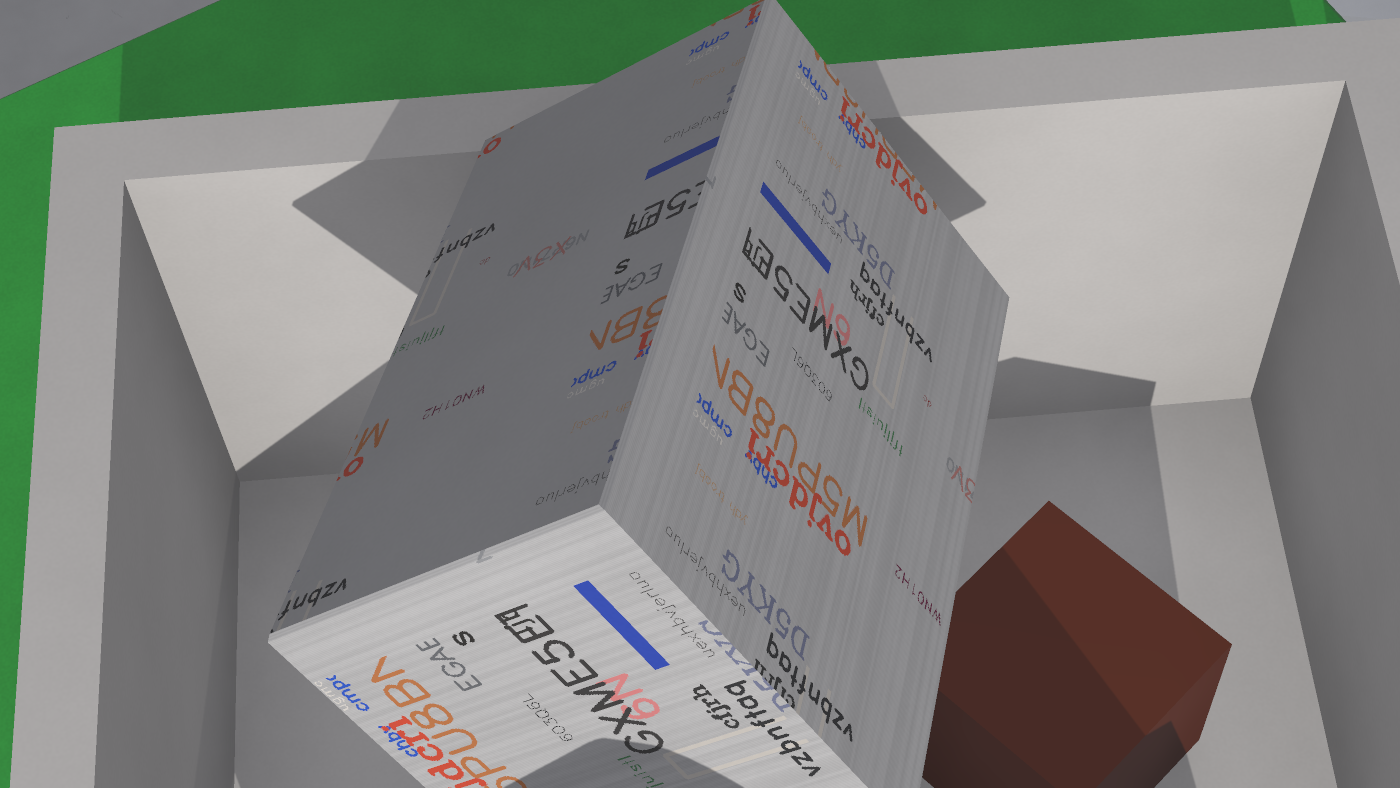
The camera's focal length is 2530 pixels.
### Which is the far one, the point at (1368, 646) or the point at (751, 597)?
The point at (1368, 646)

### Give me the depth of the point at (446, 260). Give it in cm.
Approximately 45.0 centimeters

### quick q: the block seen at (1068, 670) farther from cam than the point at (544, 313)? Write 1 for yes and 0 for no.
1

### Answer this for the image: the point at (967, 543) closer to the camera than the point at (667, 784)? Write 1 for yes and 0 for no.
0

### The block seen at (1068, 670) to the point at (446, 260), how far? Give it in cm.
Approximately 14.8 centimeters

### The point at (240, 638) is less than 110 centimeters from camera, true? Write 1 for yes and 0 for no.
1

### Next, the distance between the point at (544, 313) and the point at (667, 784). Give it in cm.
Approximately 7.8 centimeters

